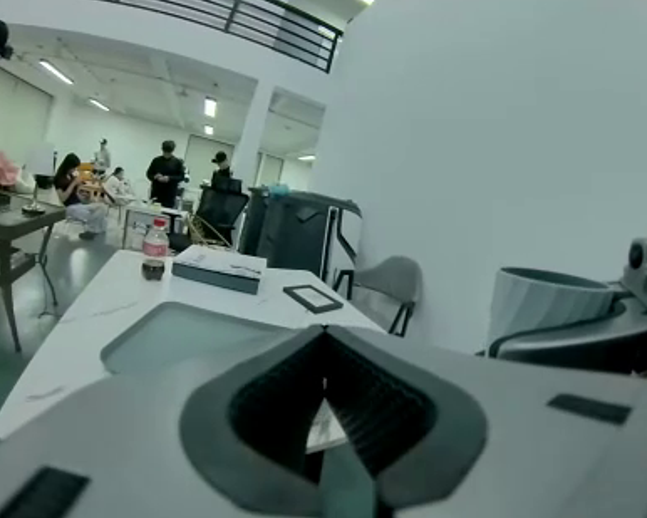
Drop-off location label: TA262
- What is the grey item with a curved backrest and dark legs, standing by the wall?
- A chair
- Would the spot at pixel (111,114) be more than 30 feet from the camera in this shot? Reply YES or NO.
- NO
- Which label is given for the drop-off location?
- TA262
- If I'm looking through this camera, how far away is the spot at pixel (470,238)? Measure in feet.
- 4 feet.
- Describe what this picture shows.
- A gripper's view of a white marbled table with a bottle, a box and a dark rectangular frame on it, in a bright room with several people in the background.
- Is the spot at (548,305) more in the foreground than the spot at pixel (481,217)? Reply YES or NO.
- YES
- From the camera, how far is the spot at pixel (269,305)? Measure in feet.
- 2 feet, roughly.
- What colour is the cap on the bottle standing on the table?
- The bottle's cap is red.
